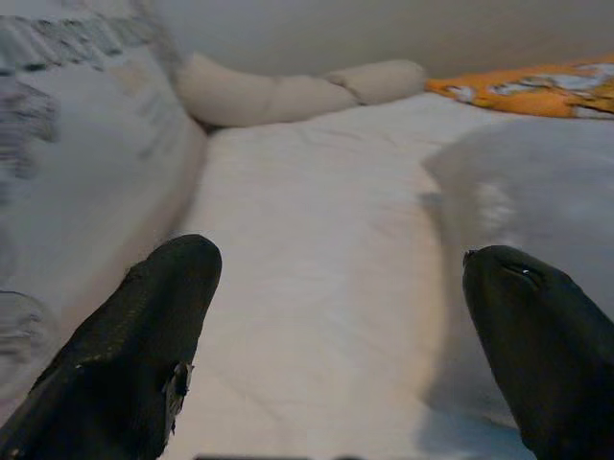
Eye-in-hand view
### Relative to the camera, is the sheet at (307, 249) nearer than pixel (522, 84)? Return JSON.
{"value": true}

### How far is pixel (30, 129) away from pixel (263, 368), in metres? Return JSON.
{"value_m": 0.296}

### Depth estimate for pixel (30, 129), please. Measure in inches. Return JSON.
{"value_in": 13.6}

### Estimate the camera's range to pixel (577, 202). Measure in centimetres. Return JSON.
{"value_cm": 27.6}

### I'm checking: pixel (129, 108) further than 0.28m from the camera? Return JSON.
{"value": true}

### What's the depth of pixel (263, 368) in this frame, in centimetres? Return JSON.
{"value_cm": 34.8}

